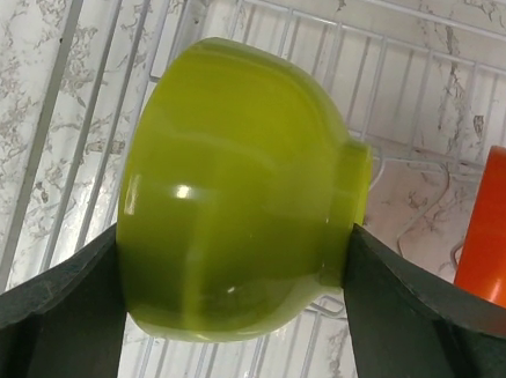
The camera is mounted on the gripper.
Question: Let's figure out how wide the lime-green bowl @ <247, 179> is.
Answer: approx. 6.6 cm

